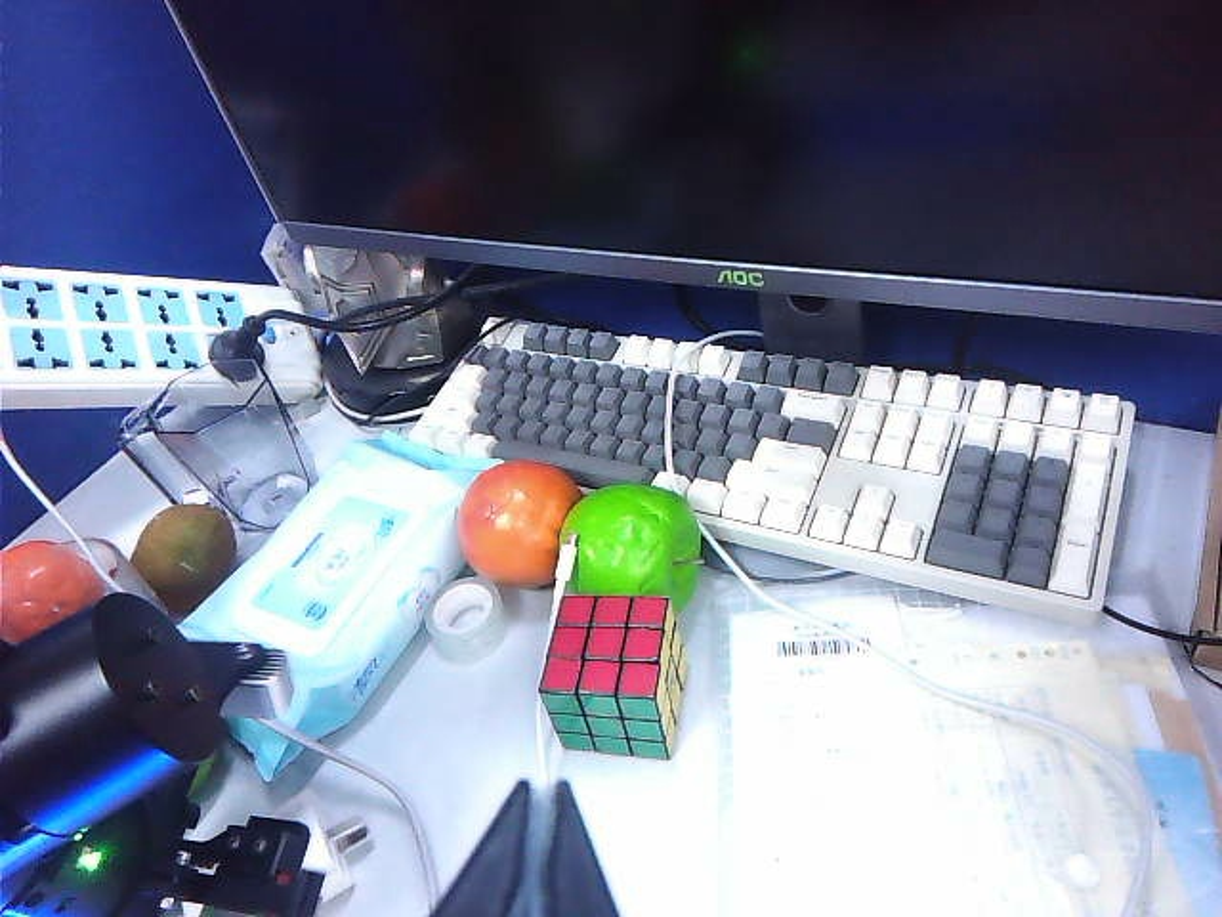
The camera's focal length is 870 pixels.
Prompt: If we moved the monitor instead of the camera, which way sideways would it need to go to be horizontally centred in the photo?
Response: Left

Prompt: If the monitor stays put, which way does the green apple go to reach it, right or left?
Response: Right

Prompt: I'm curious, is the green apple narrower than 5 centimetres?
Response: No

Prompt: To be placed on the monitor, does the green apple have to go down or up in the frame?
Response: Up

